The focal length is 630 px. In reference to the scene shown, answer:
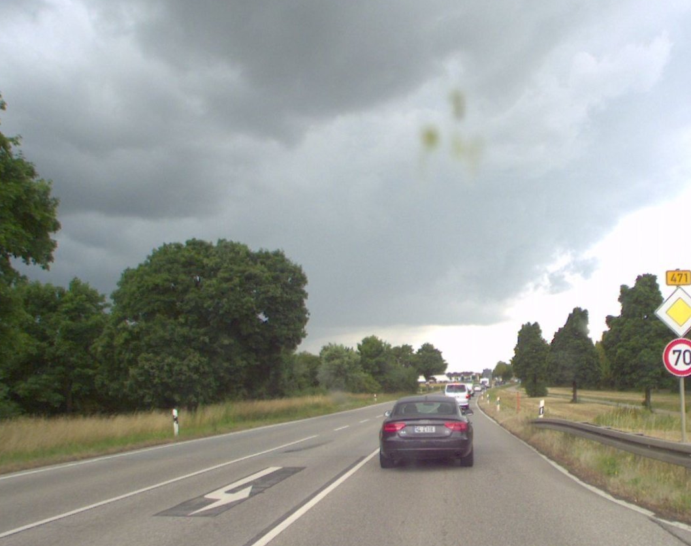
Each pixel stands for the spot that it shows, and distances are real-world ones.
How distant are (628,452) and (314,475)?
18.6 ft

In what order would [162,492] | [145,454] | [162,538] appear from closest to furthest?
1. [162,538]
2. [162,492]
3. [145,454]

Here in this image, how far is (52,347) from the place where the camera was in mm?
44317

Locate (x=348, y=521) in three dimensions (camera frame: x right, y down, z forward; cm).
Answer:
(3, 284, 709)

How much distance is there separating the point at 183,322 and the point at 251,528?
29378mm

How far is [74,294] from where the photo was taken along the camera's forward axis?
146 feet

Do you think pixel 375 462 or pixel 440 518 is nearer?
pixel 440 518

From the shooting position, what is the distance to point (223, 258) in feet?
124

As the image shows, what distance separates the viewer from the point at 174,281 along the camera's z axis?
120 ft

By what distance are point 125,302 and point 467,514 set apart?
106 feet

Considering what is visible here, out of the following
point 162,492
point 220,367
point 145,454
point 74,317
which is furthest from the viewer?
point 74,317

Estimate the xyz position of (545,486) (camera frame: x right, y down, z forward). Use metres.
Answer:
(3.00, 3.15, 8.85)

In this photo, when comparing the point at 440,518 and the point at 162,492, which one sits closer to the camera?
the point at 440,518

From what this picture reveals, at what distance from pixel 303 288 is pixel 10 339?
62.5 ft

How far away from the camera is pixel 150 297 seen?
35.7m

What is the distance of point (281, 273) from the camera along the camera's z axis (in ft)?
126

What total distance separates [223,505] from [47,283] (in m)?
40.0

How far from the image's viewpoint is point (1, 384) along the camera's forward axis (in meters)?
42.3

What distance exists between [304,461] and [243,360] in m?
23.3

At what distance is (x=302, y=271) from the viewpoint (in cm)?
3885

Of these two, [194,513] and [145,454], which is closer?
[194,513]

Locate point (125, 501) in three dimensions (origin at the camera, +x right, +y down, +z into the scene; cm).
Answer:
(-307, 320, 910)

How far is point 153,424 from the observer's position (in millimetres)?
24732
